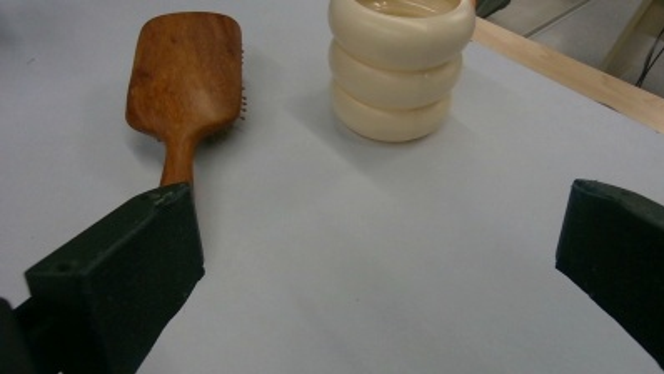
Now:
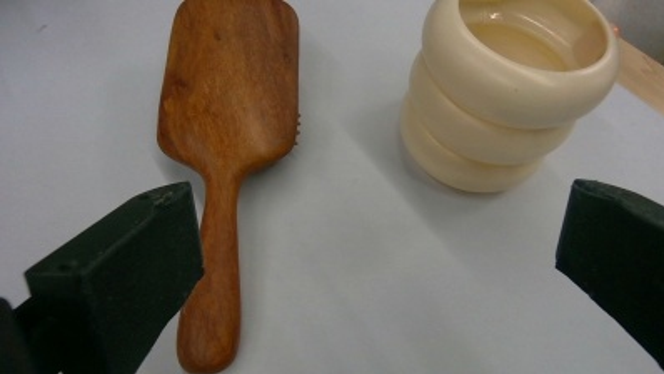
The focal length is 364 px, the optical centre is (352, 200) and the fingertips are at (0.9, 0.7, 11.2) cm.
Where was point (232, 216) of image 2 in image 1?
[189, 165]
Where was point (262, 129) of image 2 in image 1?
[211, 101]
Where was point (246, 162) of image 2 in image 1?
[198, 125]
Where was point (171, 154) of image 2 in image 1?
[136, 127]
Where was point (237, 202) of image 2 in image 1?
[193, 158]
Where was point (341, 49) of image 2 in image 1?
[283, 57]
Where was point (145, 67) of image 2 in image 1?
[114, 82]
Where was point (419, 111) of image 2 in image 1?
[340, 81]
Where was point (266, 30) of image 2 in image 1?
[212, 34]
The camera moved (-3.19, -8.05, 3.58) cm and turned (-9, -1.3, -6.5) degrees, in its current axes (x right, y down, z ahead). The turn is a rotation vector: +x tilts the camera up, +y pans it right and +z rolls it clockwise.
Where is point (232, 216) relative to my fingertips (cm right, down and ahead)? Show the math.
Match in image 1: (189, 165)
Lens distortion: small
Without the rotation = (189, 165) rotated by (9, 1.3, 6.5) degrees = (202, 88)
Parallax in y = 88 - 216 = -128 px
Pixels from centre = 88 - 200 = -112 px
Depth = (focal length * move down - pixels from centre * move ahead) / parallax = (364 * (-8.05) - (-112) * 3.58) / (-128) = (-2930.2 - (-400.96)) / (-128) = -2529.24 / (-128) = 19.8 cm
Right of the camera = (x - centre x) * depth / focal length = (232 - 352) * 19.8 / 364 = -6.5 cm
Down from the camera = (y - centre y) * depth / focal length = (216 - 200) * 19.8 / 364 = 0.9 cm
Offset = (right, down, depth) - fingertips = (-6.5, 0.9, 19.8) - (0.9, 0.7, 11.2) = (-7.4, 0.2, 8.6) cm
Between the fingers? no
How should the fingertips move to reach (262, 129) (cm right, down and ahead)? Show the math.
Match in image 1: (211, 101)
Lens distortion: small
Without the rotation = (211, 101) rotated by (9, 1.3, 6.5) degrees = (228, 21)
Parallax in y = 21 - 129 = -108 px
Pixels from centre = 21 - 200 = -179 px
Depth = (focal length * move down - pixels from centre * move ahead) / parallax = (364 * (-8.05) - (-179) * 3.58) / (-108) = (-2930.2 - (-640.82)) / (-108) = -2289.38 / (-108) = 21.2 cm
Right of the camera = (x - centre x) * depth / focal length = (262 - 352) * 21.2 / 364 = -5.2 cm
Down from the camera = (y - centre y) * depth / focal length = (129 - 200) * 21.2 / 364 = -4.1 cm
Offset = (right, down, depth) - fingertips = (-5.2, -4.1, 21.2) - (0.9, 0.7, 11.2) = (-6.1, -4.8, 10.0) cm
Between the fingers? no
